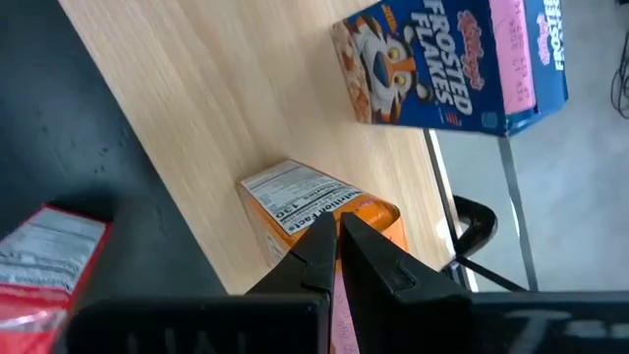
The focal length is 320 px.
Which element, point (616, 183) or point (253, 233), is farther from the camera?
point (616, 183)

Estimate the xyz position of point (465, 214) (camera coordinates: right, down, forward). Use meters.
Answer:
(0.172, 0.044, 0.360)

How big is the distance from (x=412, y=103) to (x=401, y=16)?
4.6 centimetres

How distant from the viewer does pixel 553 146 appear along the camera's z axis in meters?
1.774

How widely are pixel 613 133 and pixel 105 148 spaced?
2699 millimetres

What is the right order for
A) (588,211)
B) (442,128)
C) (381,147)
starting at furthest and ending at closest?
(588,211) > (381,147) > (442,128)

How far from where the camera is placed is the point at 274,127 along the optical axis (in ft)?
0.716

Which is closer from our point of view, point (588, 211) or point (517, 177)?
point (517, 177)

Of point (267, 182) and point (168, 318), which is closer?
point (168, 318)

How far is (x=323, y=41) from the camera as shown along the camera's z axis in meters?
0.221

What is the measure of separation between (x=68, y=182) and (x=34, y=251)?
0.077 meters

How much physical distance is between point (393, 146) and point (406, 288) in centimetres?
20.9

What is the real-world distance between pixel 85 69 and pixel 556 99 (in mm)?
265

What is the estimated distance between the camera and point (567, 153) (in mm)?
1839

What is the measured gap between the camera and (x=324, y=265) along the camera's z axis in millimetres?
70

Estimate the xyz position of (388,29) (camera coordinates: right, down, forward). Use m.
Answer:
(0.041, -0.078, 0.171)

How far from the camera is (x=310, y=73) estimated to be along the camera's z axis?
0.221 m

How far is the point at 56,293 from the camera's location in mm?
130

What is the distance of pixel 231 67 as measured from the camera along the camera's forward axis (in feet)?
0.658

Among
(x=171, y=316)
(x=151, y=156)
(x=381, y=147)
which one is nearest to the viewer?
(x=171, y=316)

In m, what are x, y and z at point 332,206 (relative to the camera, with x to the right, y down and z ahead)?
(0.009, 0.014, 0.143)

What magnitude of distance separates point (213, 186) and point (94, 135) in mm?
90

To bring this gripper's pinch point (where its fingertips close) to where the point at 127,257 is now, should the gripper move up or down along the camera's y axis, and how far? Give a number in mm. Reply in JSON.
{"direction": "down", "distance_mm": 42}

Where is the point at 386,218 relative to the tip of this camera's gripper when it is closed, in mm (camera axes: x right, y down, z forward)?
(19, -1, 19)

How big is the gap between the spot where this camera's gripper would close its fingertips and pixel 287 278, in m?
0.048

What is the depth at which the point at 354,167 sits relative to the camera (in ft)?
0.816

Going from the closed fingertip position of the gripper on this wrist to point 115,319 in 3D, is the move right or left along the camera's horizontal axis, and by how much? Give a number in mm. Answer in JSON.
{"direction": "left", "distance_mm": 32}
